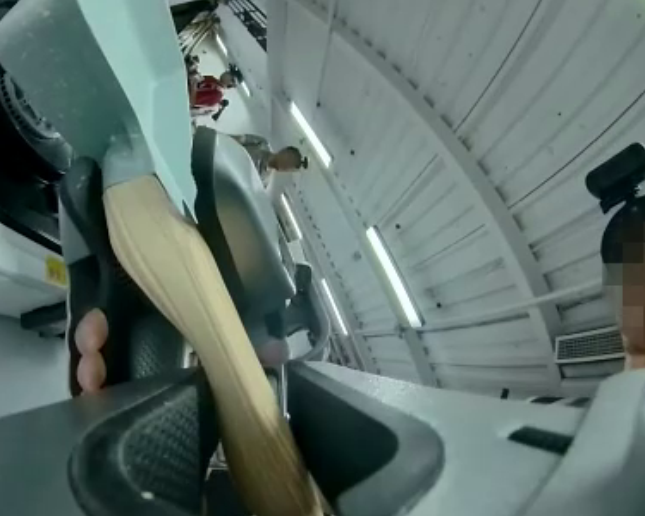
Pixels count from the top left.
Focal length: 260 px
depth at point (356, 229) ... 394.7 cm
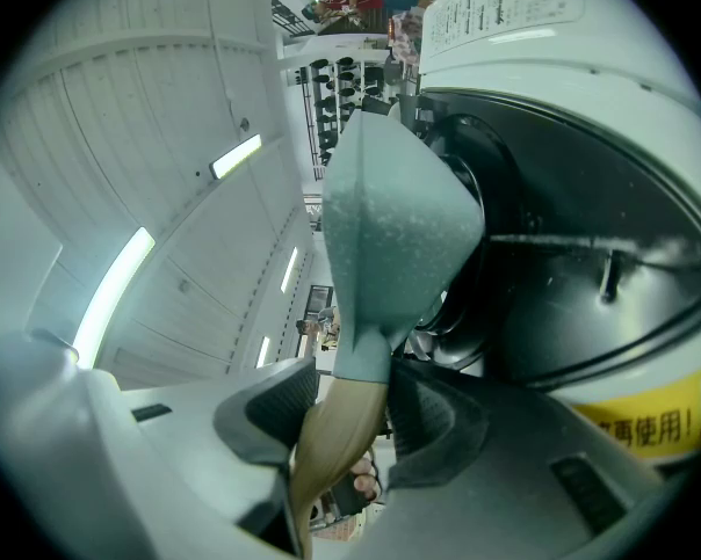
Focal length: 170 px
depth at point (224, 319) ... 218.1 cm
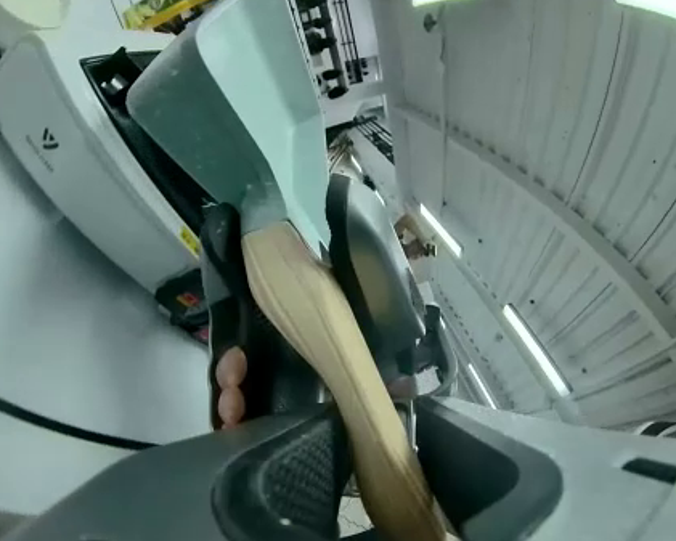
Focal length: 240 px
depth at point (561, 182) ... 145.7 cm
